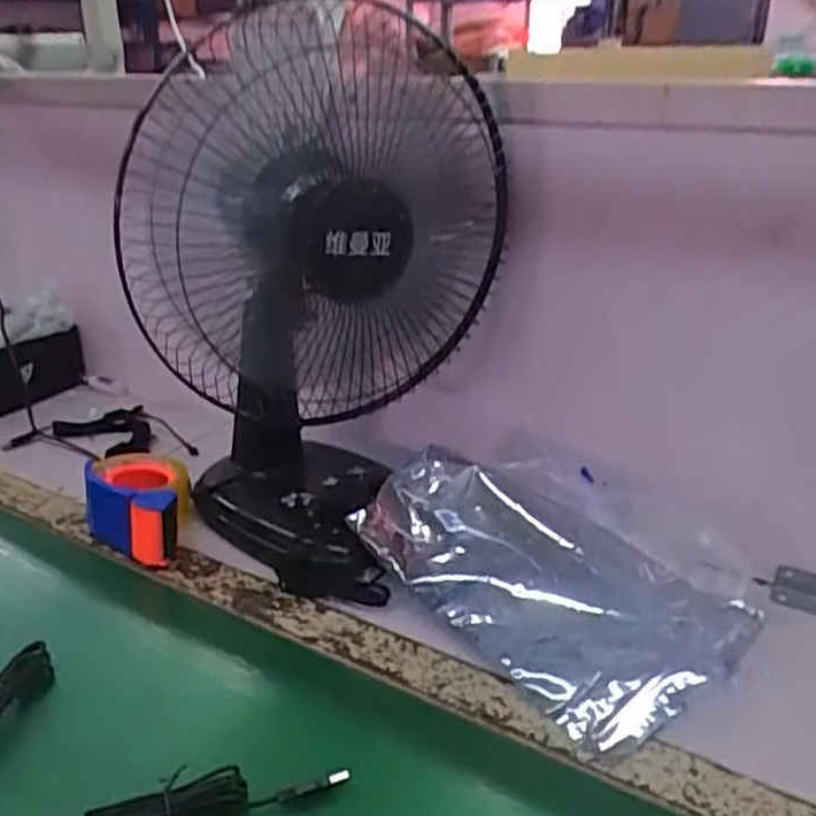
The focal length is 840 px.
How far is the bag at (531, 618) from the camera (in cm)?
69.3
